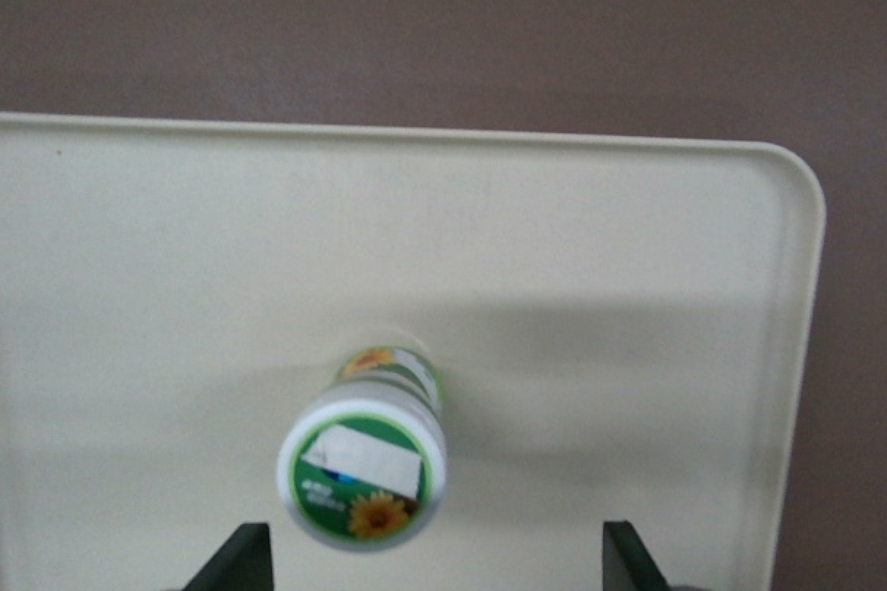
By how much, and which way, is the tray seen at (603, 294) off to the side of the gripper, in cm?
6.9 right
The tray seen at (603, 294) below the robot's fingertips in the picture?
no
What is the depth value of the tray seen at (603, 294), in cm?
26.3
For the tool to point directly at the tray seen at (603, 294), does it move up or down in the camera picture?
up
